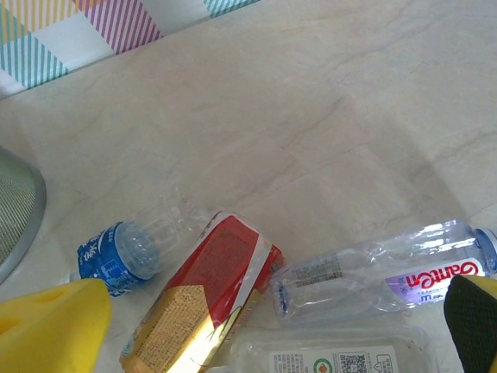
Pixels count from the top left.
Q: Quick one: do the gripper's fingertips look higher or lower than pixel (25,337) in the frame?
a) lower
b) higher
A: b
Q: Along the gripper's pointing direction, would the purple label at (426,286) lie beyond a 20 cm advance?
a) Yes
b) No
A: b
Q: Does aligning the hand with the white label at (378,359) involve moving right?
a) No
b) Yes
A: b
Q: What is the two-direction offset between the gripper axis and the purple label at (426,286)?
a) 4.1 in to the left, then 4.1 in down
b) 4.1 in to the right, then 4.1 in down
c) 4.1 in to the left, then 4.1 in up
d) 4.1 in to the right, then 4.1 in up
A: b
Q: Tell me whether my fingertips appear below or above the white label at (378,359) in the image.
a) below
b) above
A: b
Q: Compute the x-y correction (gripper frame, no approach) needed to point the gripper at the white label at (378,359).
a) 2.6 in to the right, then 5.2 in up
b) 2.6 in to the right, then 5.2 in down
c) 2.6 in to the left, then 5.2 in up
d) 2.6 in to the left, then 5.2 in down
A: b
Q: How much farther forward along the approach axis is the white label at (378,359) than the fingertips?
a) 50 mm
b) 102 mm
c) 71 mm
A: c
